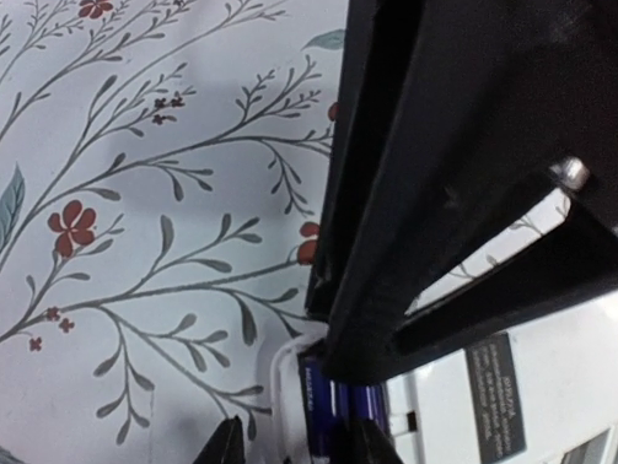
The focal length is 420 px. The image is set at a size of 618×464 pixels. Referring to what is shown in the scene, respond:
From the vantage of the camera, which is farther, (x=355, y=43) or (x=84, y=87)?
(x=84, y=87)

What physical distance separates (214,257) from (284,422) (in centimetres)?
4.8

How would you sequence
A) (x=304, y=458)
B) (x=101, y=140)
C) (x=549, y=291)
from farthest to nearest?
1. (x=101, y=140)
2. (x=304, y=458)
3. (x=549, y=291)

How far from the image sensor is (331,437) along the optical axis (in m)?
0.092

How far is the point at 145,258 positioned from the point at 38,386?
0.047 m

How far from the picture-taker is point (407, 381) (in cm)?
10.1

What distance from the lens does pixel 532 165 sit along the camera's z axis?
4.2 centimetres

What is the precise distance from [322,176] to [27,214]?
0.296 feet

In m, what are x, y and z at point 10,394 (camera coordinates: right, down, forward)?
(-0.079, 0.044, 0.086)

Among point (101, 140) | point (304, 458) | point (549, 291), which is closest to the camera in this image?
point (549, 291)

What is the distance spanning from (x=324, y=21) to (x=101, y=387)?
5.92 inches

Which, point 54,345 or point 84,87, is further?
point 84,87

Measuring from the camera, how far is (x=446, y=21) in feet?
0.139

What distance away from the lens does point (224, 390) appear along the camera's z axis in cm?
10.3

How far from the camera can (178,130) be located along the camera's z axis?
122 mm

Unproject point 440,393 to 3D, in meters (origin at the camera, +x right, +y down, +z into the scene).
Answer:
(0.035, 0.042, 0.101)

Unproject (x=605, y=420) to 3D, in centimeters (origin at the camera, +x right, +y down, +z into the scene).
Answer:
(10.3, 6.5, 11.1)

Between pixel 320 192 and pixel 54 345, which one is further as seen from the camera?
pixel 320 192

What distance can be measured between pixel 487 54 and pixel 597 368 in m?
0.131

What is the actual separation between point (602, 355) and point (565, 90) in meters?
0.126

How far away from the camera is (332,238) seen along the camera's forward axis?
0.276 feet

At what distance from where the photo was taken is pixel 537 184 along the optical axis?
8.0 centimetres

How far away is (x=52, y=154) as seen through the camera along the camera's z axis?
0.108 meters
